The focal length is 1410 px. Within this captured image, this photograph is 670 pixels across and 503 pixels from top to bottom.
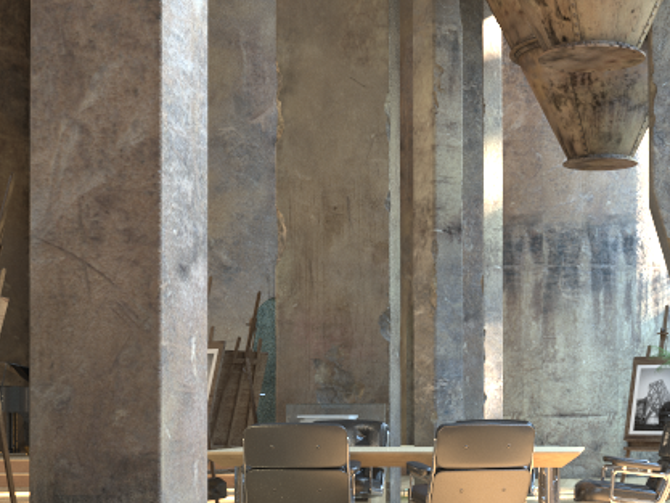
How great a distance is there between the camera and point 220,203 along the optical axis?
2068 cm

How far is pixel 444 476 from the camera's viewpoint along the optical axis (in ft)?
26.7

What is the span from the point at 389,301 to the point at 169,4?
6.89m

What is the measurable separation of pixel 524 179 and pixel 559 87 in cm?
453

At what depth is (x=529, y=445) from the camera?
27.1 feet

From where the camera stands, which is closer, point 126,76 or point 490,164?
point 126,76

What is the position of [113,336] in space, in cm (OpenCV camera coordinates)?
(-99, 39, 644)

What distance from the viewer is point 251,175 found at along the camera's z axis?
20.8 m

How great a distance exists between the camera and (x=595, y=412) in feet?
62.9

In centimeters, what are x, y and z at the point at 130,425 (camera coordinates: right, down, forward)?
(-91, 78, 638)

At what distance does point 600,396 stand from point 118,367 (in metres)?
13.7

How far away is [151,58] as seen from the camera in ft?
21.5

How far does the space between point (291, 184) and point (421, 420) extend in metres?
2.72

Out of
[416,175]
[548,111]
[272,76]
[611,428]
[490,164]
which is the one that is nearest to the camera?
[416,175]

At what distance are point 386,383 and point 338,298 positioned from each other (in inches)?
36.4

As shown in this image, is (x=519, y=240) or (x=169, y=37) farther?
(x=519, y=240)

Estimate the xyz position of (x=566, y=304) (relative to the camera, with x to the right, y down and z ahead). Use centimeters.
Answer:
(319, 73, 1933)

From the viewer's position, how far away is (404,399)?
67.9ft

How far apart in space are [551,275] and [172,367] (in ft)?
44.0

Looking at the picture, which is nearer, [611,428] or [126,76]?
[126,76]

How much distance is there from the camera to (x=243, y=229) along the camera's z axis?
20.7 m

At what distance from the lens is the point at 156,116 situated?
21.3 ft

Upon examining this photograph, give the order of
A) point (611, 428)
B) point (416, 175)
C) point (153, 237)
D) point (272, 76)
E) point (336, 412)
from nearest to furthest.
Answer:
point (153, 237), point (416, 175), point (611, 428), point (272, 76), point (336, 412)
